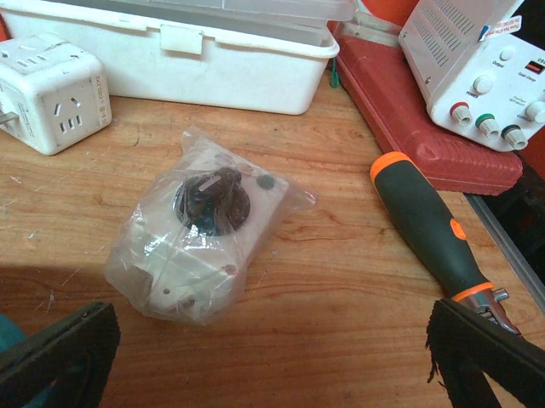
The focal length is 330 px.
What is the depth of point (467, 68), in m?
0.247
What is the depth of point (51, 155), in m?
0.229
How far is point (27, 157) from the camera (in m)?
0.224
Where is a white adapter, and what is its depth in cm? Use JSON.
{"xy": [54, 87], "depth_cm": 20.1}
